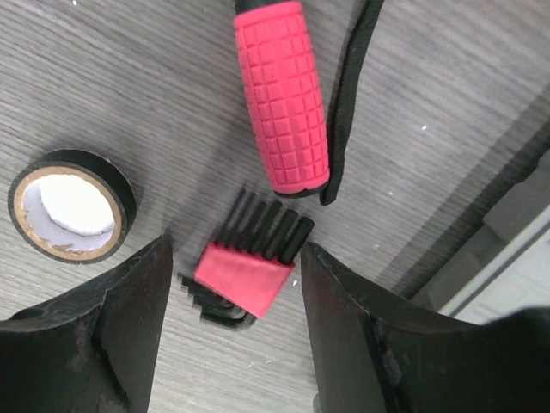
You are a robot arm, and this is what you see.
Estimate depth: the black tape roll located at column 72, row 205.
132 mm

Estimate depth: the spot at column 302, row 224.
145 mm

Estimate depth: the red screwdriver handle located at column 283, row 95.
103 mm

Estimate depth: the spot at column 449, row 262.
153 mm

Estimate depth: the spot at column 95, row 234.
141 mm

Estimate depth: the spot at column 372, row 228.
150 mm

